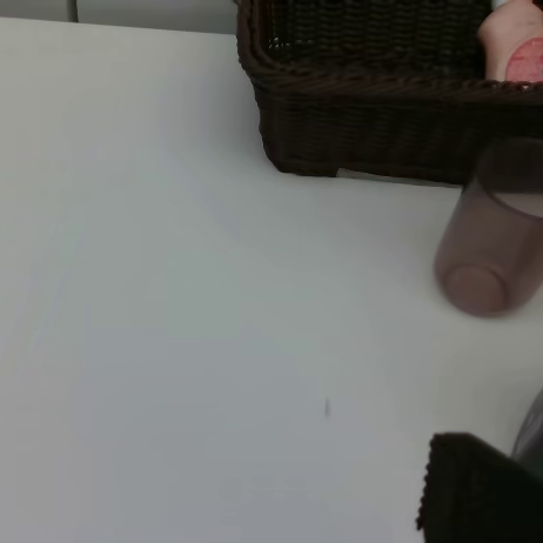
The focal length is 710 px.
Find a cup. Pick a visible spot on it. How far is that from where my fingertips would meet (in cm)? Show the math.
Where the fingertips would meet: at (192, 460), depth ≈ 12.4 cm
Cup: at (489, 255), depth ≈ 41.7 cm
Ahead = object depth − fingertip depth = 41.7 − 12.4 = 29.3 cm
Right of the fingertips ≈ 18.0 cm
Down from the fingertips ≈ -4.8 cm
Distance = √(ahead² + right² + down²) = √(29.3² + 18.0² + (-4.8)²) = 34.7 cm
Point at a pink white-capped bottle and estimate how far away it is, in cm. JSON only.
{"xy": [510, 34], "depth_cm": 53.2}
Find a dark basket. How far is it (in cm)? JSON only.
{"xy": [371, 87], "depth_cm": 44.8}
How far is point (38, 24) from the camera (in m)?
0.651
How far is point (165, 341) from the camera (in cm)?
44.2
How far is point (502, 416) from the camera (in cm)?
41.6
